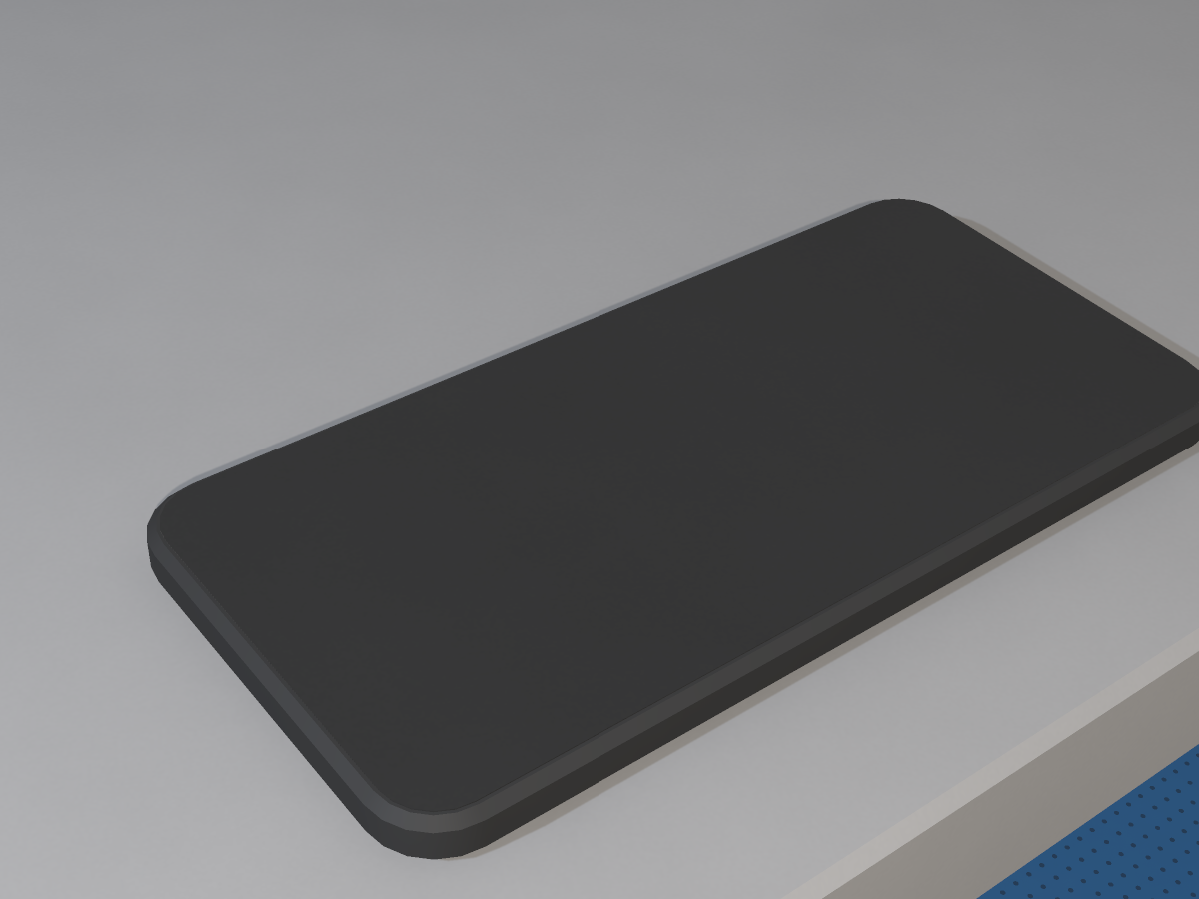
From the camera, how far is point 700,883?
0.230 meters

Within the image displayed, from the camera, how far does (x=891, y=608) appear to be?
264mm

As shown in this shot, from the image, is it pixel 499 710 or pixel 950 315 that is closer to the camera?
pixel 499 710

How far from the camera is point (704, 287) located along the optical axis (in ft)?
1.035

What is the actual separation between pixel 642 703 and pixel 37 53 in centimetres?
22.2

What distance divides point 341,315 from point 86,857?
117 mm

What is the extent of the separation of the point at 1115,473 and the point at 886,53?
14.7 centimetres

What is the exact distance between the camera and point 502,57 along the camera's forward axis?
0.394 metres

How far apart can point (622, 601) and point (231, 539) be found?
0.183 ft

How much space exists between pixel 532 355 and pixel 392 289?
0.039m

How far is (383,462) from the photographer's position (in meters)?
0.277

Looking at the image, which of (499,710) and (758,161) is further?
(758,161)

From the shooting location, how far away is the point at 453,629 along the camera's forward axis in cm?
25.0

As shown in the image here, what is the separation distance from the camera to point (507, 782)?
0.230 metres

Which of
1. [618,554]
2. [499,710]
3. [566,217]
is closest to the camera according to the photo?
[499,710]

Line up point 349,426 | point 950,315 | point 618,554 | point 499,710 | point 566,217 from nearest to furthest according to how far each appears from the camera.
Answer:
point 499,710 → point 618,554 → point 349,426 → point 950,315 → point 566,217

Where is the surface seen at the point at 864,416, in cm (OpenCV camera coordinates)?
(4.1, -0.5, 29.0)

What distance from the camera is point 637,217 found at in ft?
1.138

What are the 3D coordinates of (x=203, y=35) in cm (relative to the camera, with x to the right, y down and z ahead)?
(-8.4, -8.8, 39.6)

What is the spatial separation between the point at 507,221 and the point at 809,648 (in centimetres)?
12.2

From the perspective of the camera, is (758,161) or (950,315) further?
(758,161)

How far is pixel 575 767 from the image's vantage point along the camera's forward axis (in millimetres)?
234

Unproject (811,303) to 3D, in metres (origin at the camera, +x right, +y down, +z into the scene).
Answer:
(0.035, -0.024, 0.313)
